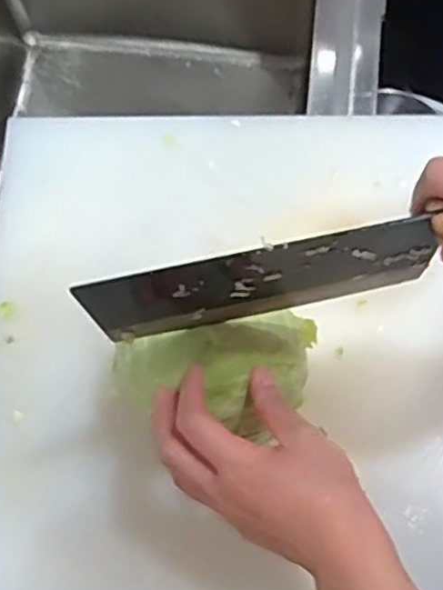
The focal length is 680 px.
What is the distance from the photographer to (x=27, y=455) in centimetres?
52.5

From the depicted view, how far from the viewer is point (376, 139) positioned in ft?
2.034

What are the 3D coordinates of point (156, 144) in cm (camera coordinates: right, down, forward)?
(-5.7, -13.2, 62.2)

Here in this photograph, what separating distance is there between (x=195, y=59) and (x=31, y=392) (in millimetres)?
628

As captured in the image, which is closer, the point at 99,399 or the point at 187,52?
the point at 99,399

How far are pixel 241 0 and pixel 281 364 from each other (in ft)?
2.163

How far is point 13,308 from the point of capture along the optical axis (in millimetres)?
578

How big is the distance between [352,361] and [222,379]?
0.154 m

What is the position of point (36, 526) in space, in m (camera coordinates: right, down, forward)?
(-0.137, 0.172, 0.496)

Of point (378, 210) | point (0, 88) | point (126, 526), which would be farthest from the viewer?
point (0, 88)

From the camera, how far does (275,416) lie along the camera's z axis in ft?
1.327

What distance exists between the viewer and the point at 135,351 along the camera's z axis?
17.54 inches

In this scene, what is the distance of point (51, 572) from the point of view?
0.482m

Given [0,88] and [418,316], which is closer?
[418,316]

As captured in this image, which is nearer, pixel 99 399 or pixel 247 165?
pixel 99 399

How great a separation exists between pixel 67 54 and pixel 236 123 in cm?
50.0

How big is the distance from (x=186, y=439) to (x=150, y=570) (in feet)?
0.526

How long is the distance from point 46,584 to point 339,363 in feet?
0.905

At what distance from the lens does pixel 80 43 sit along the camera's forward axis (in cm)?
103.0

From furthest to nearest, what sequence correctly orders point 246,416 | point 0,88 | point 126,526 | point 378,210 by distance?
point 0,88, point 378,210, point 126,526, point 246,416

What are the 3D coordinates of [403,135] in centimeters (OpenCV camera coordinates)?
(16.7, -14.4, 62.6)

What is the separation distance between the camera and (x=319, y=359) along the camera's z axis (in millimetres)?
536

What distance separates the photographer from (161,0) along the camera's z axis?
963mm
